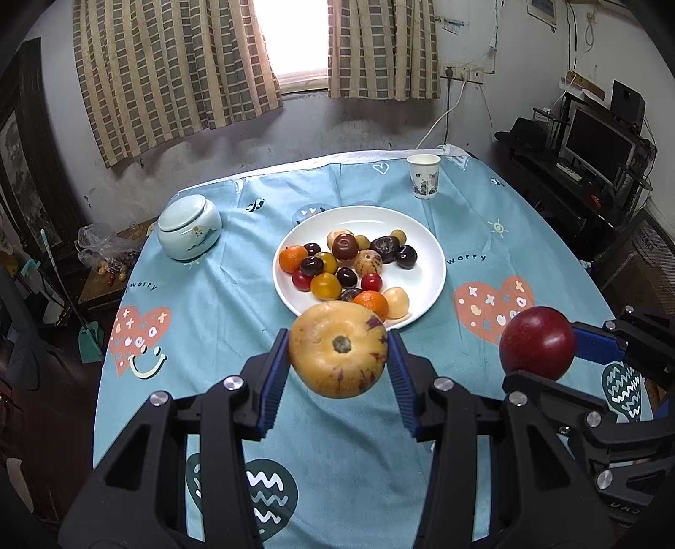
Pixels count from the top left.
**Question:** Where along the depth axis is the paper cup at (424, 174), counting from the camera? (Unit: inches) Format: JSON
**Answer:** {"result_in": 18.8}

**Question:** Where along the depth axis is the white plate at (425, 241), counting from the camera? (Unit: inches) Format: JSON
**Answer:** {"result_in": 15.8}

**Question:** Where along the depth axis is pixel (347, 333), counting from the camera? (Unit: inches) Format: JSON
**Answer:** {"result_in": 4.2}

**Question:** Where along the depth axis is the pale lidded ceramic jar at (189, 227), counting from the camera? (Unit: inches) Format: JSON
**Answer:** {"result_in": 16.0}

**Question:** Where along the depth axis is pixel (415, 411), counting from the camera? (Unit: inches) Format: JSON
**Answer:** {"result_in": 2.8}

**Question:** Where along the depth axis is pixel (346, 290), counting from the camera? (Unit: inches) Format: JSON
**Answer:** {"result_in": 13.5}

